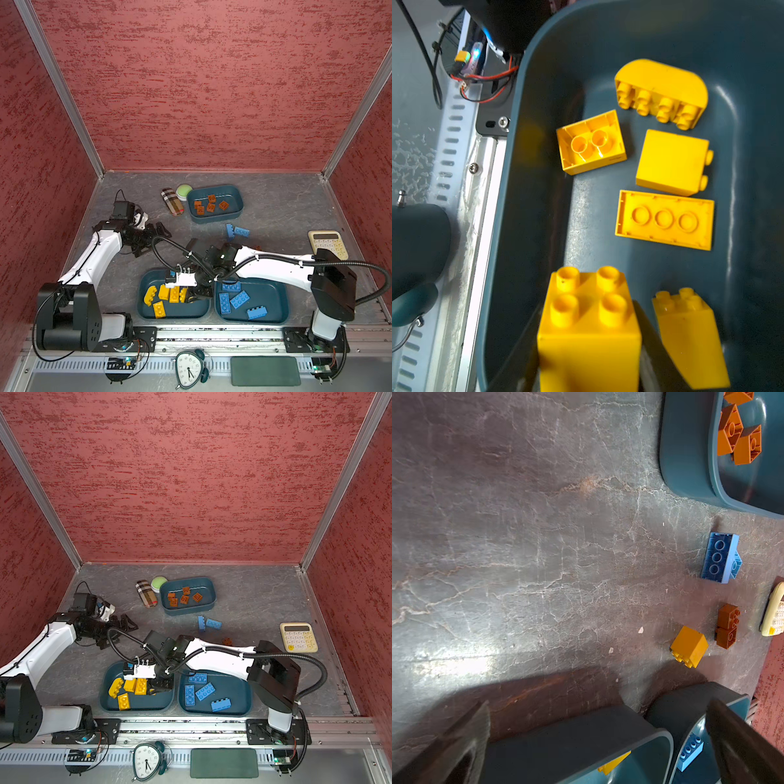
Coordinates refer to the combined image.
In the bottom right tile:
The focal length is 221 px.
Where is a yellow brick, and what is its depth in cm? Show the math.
Position in the image: (688, 646)
Opposite edges: (680, 662), (698, 632)
Size in the image = sqrt((698 - 680)^2 + (662 - 632)^2) = 35 px
Actual size: about 4.7 cm
Distance from the camera = focal length * actual size / size in the image = 221 * 4.7 / 35 = 29.7 cm
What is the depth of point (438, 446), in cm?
12.5
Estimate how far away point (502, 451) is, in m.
0.144
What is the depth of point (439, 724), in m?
0.159
